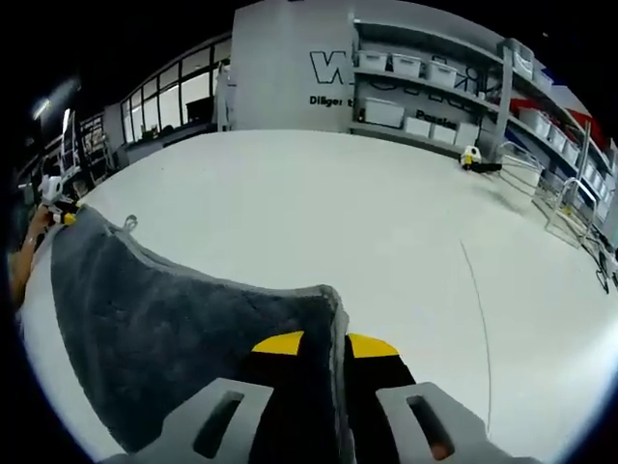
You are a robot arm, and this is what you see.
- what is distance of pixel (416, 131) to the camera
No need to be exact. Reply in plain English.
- Pixel (416, 131) is at a depth of 1.6 m.
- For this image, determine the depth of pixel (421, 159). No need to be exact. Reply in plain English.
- From the viewpoint of this photo, pixel (421, 159) is 0.6 m away.
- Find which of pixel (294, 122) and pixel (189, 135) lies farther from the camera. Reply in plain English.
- Comparing how far pixel (294, 122) and pixel (189, 135) are from the camera, the farther is pixel (294, 122).
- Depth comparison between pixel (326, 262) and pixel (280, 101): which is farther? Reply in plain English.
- Measured from the camera, the farther of pixel (326, 262) and pixel (280, 101) is pixel (280, 101).
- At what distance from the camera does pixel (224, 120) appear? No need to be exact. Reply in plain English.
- The camera sees pixel (224, 120) at a depth of 2.1 m.
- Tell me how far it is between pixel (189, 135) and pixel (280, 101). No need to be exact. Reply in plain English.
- A string stretched from pixel (189, 135) to pixel (280, 101) would measure 1.2 m.
